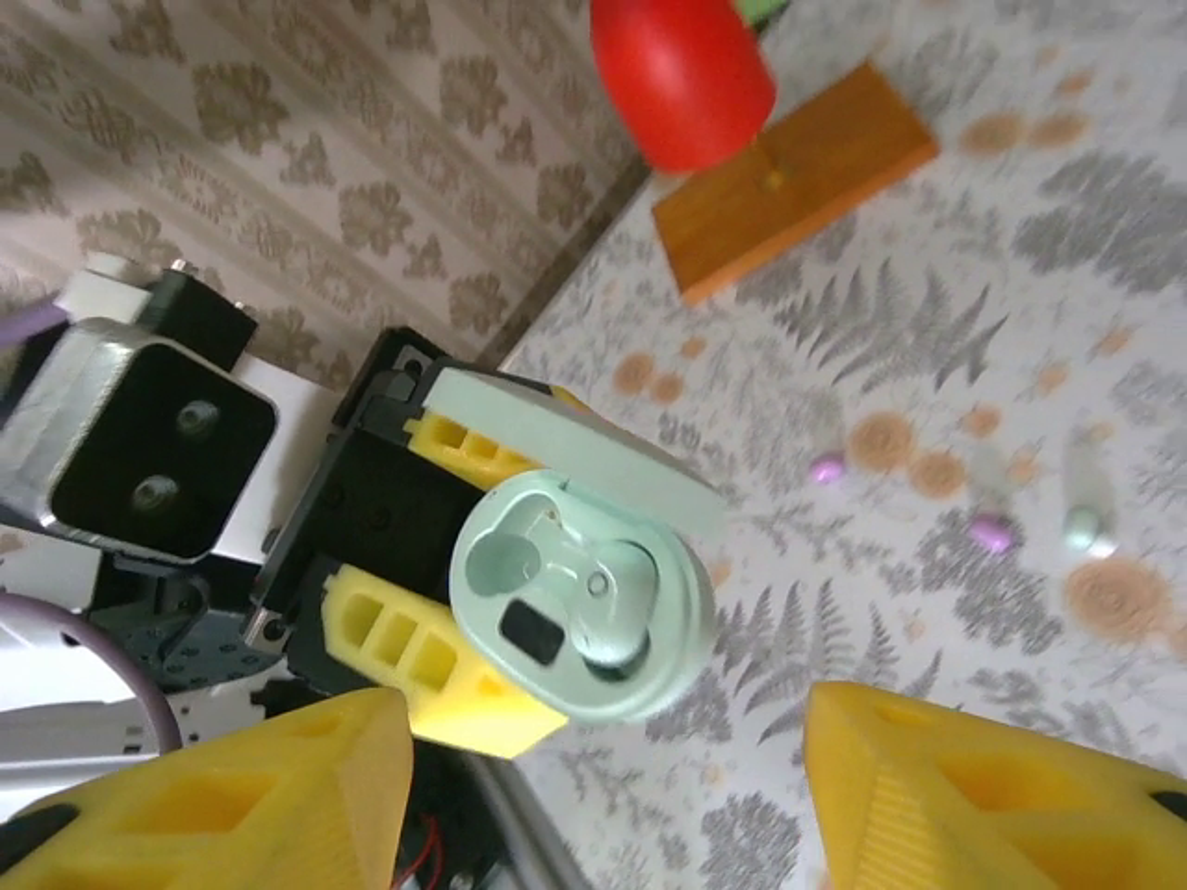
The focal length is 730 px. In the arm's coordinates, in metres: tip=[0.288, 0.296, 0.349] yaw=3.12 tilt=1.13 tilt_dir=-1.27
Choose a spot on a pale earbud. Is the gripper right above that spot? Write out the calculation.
Pale earbud: at (616, 601)
Going straight down, the gripper lands at: (1014, 858)
Gap right in the image ≈ -0.011 m
Gap up in the image ≈ 0.026 m
Image right, in the arm's axes = (cos(yaw), sin(yaw)) = (cos(3.12), sin(3.12)) = (-1.000, 0.022)
Image up, in the arm's axes = (-sin(yaw), cos(yaw)) = (-0.022, -1.000)
Move = gap right × image right + gap up × image up = -0.011 × (-1.000, 0.022) + 0.026 × (-0.022, -1.000) = (0.010, -0.026) m
New position = tip + move = (0.288, 0.296) + (0.010, -0.026) = (0.298, 0.270) m
Distance to move = √(0.010² + (-0.026)²) = 0.028 m
Lined up (within 0.02 m)? 0.028 ≥ 0.02, so no
